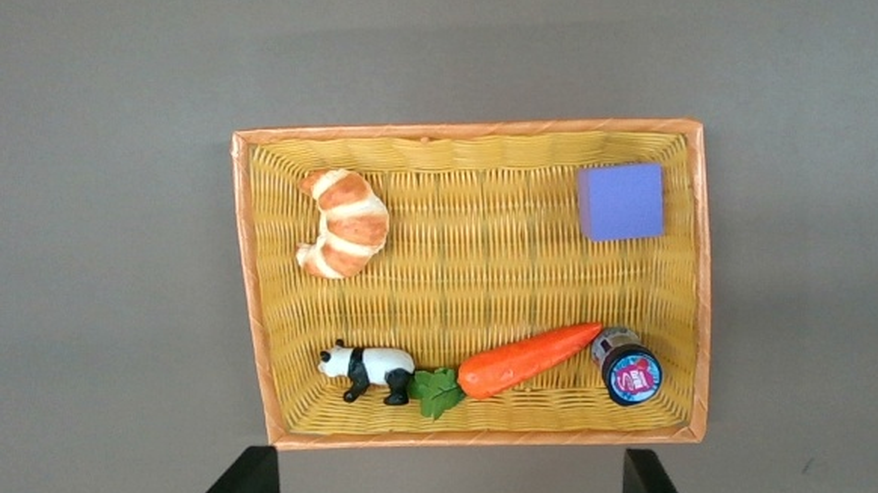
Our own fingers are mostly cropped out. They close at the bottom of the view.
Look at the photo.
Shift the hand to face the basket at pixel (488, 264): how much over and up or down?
right 0.010 metres, then up 0.026 metres
